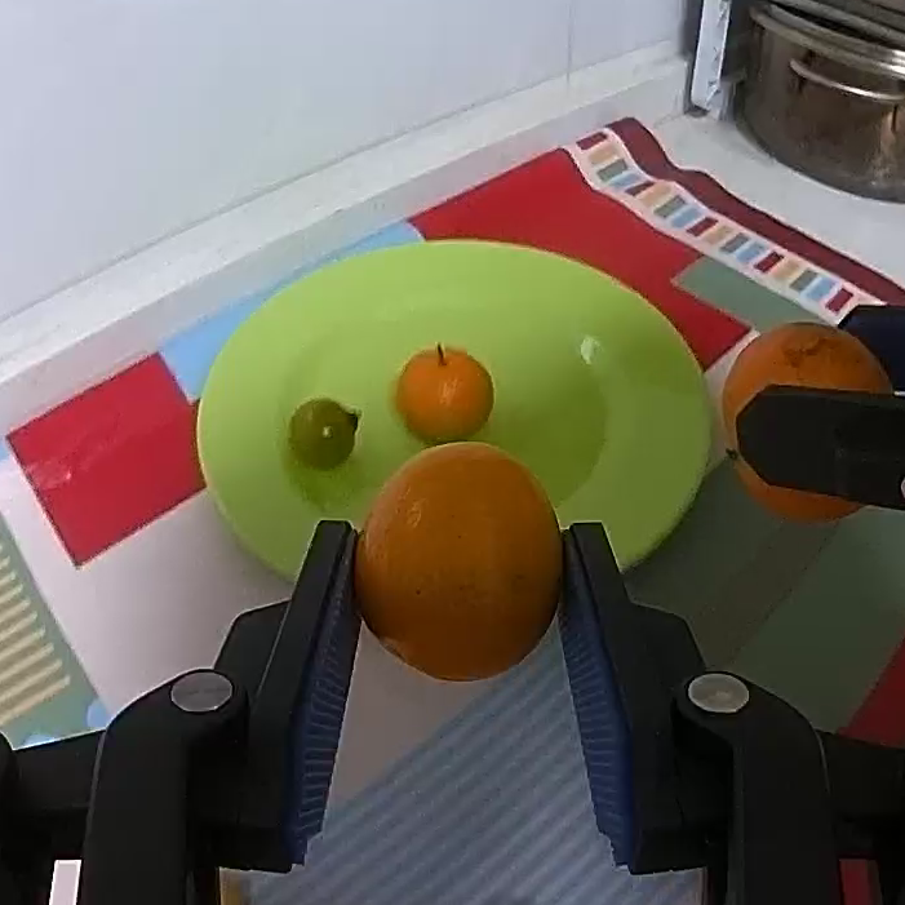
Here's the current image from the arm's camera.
Quick check: width of the small orange at (x=456, y=564)? Give it in centimeters.

3.0 cm

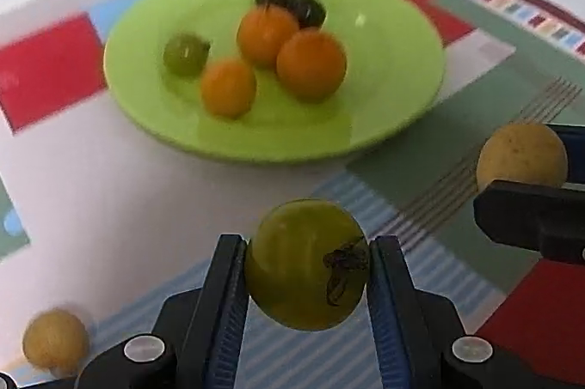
Quick check: width of the orange at (x=310, y=66)? Give it in centimeters.

3.9 cm

